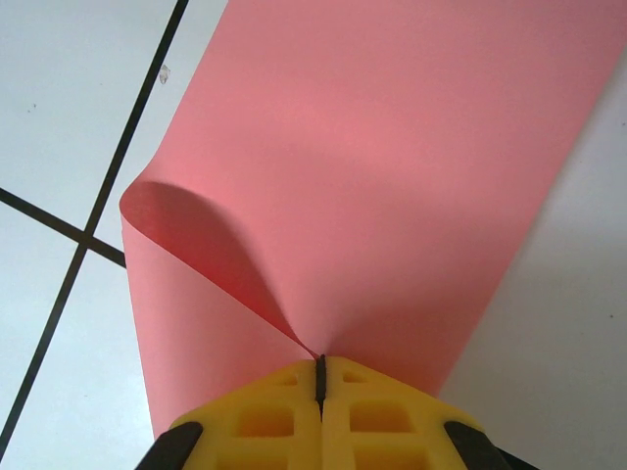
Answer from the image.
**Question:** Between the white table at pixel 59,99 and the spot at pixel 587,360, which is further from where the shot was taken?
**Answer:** The white table at pixel 59,99

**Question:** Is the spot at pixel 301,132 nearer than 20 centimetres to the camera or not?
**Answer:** Yes

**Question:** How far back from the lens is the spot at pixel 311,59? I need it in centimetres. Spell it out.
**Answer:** Ten centimetres

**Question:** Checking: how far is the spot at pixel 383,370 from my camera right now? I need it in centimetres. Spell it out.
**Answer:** Nine centimetres

